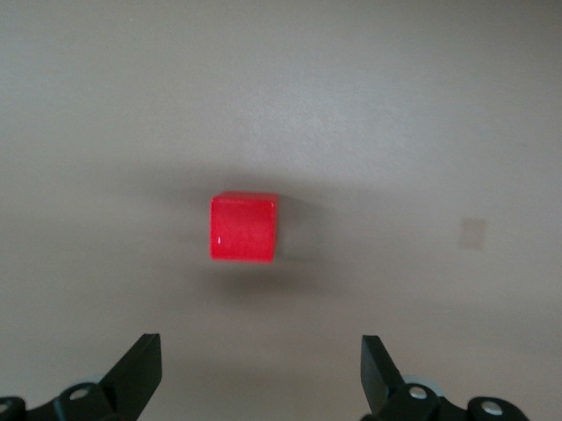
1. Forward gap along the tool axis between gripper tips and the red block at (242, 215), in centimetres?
around 10.3 centimetres
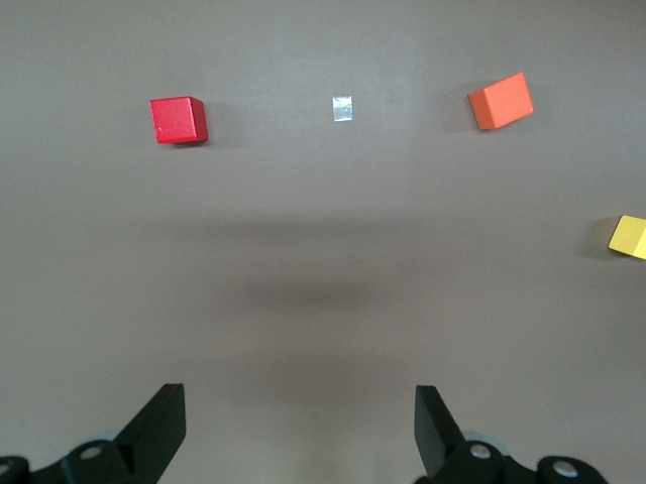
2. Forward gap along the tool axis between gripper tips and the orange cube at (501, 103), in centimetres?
around 31.9 centimetres
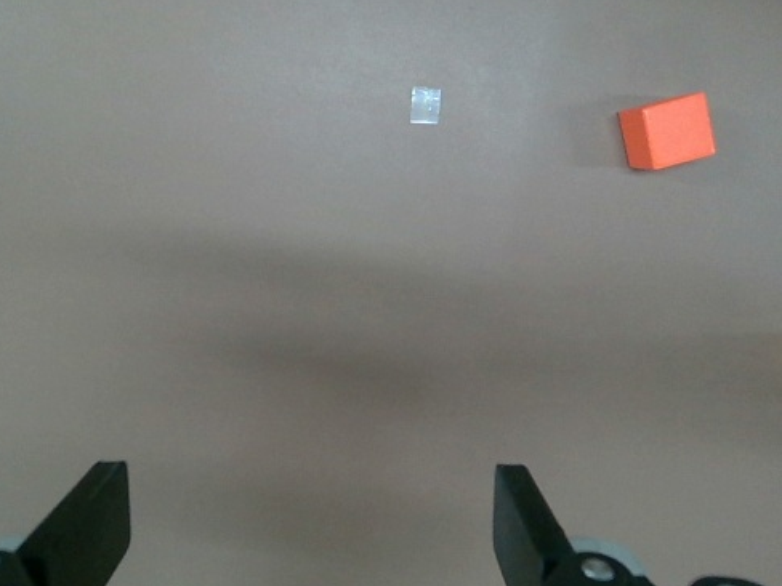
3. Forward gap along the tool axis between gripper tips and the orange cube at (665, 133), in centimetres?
around 32.9 centimetres
